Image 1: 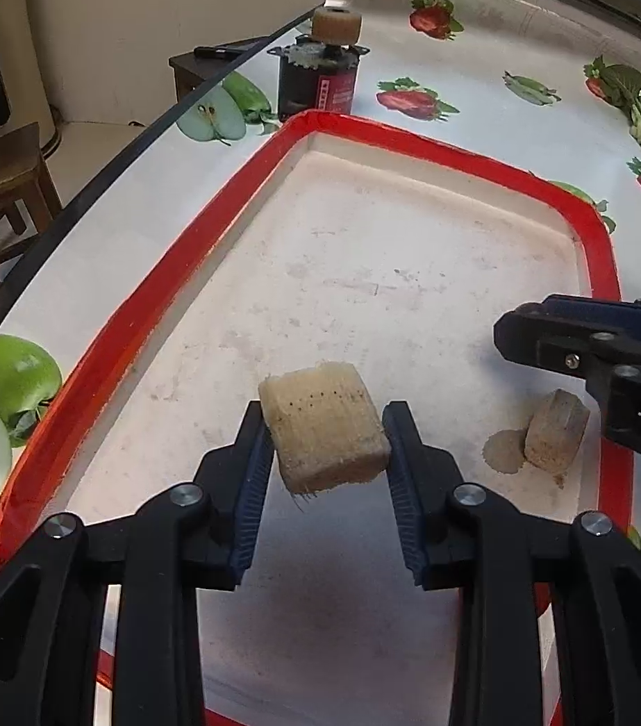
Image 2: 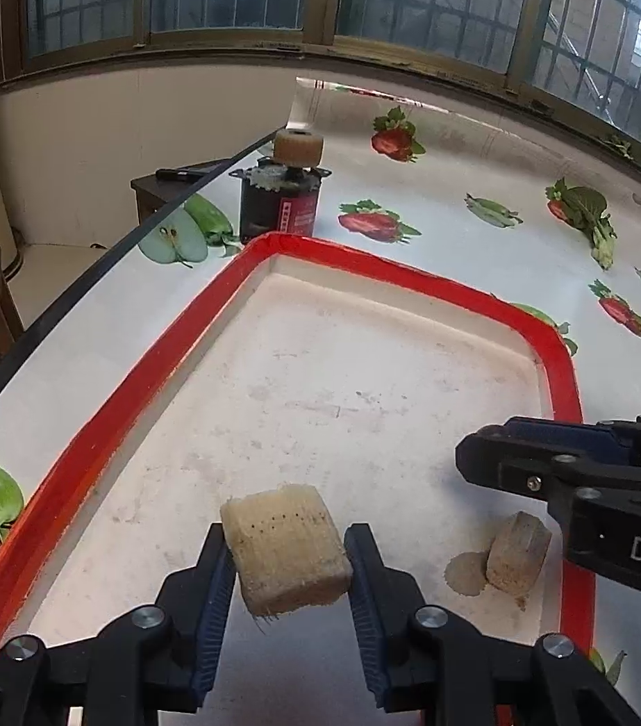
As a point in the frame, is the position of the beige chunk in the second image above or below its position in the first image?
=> Below.
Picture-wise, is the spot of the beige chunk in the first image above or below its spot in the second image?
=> Above.
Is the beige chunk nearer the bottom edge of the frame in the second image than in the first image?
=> Yes.
